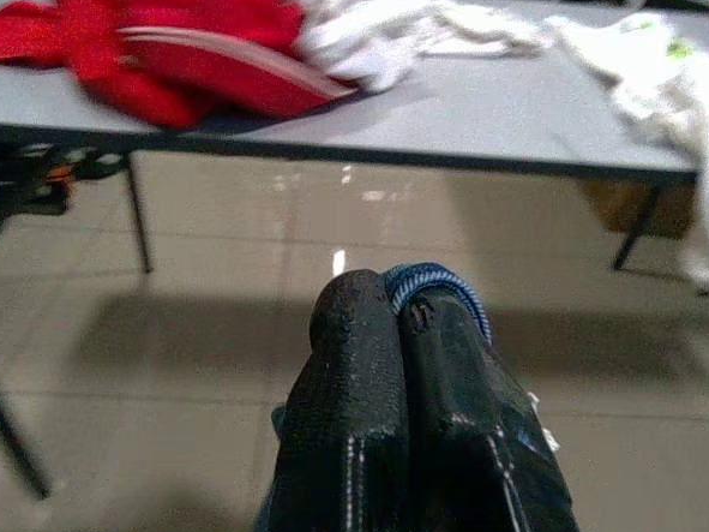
I'm checking: the point at (412, 153) further than 30 in from the camera?
a. No b. Yes
-> a. No
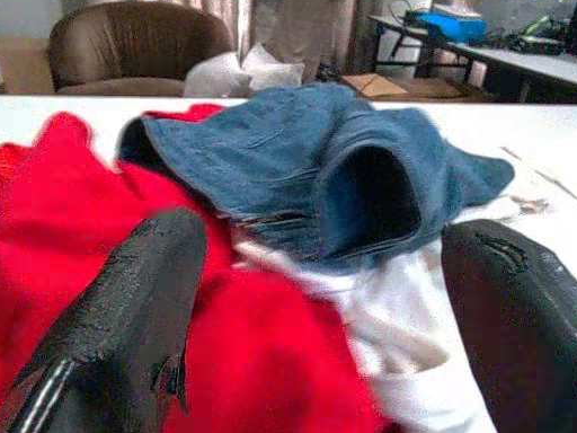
I'm checking: the point at (158, 294) further than 4 in from the camera?
a. No b. Yes
-> a. No
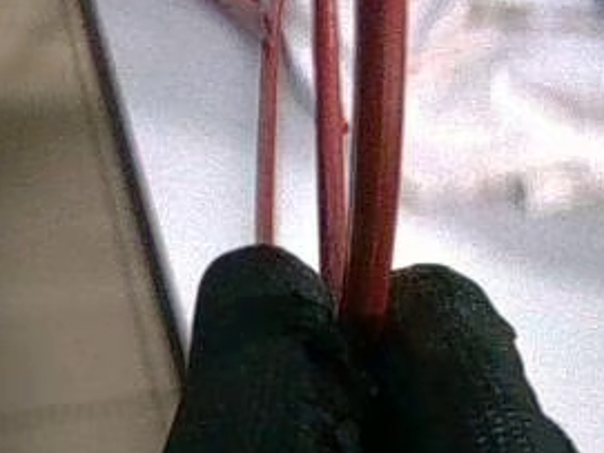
I'm checking: the point at (515, 219) further than 6.8 in from the camera?
a. No b. Yes
-> b. Yes
